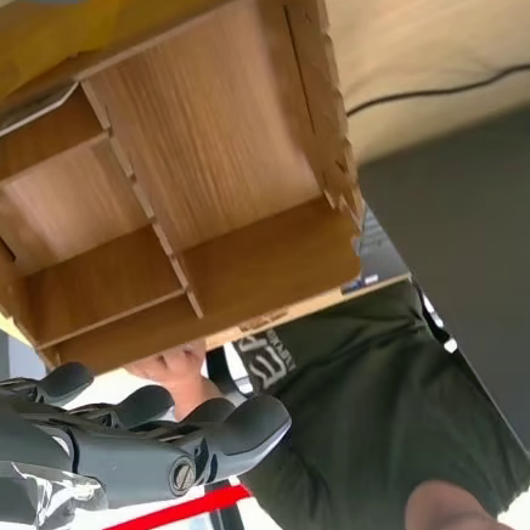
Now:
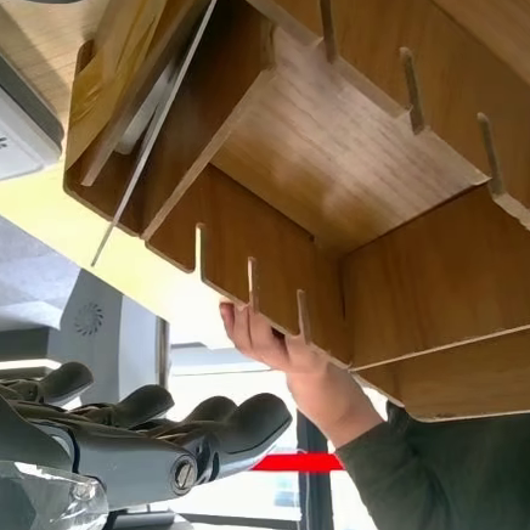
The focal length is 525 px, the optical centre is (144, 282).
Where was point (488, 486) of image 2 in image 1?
[352, 462]
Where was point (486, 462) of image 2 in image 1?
[347, 442]
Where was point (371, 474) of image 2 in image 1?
[264, 480]
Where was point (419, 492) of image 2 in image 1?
[304, 483]
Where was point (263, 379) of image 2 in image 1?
hidden
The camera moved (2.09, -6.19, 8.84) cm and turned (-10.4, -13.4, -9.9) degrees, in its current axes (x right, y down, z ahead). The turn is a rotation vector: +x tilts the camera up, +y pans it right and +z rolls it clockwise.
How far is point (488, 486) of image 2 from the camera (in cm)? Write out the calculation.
Match in image 1: (352, 462)
Lens distortion: small
Corrected for the turn = (352, 462) rotated by (10.4, 13.4, 9.9) degrees = (464, 421)
Parallax in y = 421 - 486 = -65 px
Pixels from centre = 421 - 282 = 139 px
Depth = (focal length * move down - pixels from centre * move ahead) / parallax = (525 * (-6.19) - 139 * 8.84) / (-65) = (-3249.75 - 1228.76) / (-65) = -4478.51 / (-65) = 68.9 cm
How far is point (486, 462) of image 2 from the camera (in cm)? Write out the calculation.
Match in image 1: (347, 442)
Lens distortion: too large to triangulate
Depth by eye ~ 68.1 cm
